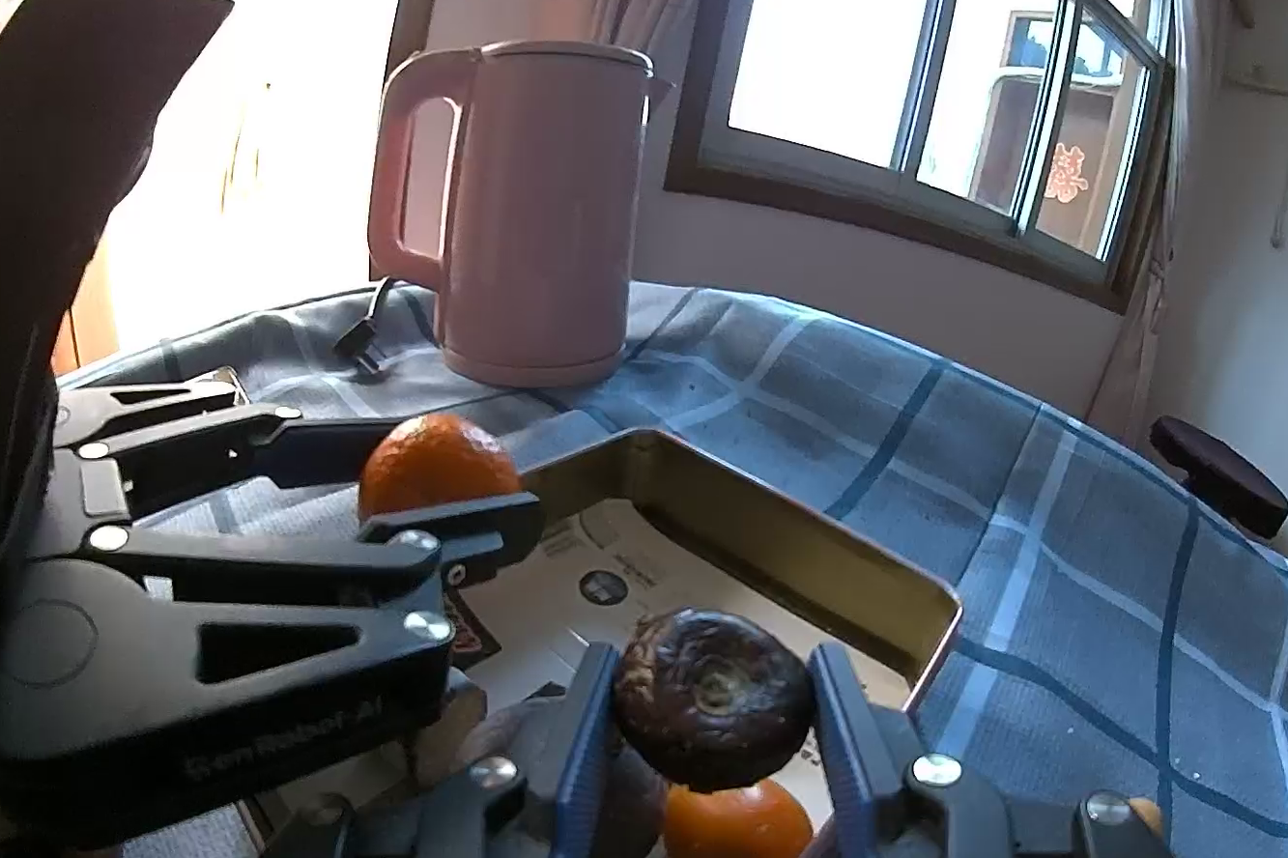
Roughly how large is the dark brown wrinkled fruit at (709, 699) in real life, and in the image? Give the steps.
Real size ~ 3.7 cm
Opposite edges: (622, 664), (804, 739)
Size in the image = sqrt((804 - 622)**2 + (739 - 664)**2) = 197 px
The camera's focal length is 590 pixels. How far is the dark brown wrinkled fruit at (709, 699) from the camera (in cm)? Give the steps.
Distance from the camera = focal length * real size / size in the image = 590 * 3.7 / 197 = 11.1 cm
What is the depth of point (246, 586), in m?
0.074
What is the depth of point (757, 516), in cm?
22.9
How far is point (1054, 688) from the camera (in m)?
0.213
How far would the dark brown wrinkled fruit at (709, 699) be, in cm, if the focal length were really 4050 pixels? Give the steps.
Distance from the camera = focal length * real size / size in the image = 4050 * 3.7 / 197 = 76.1 cm
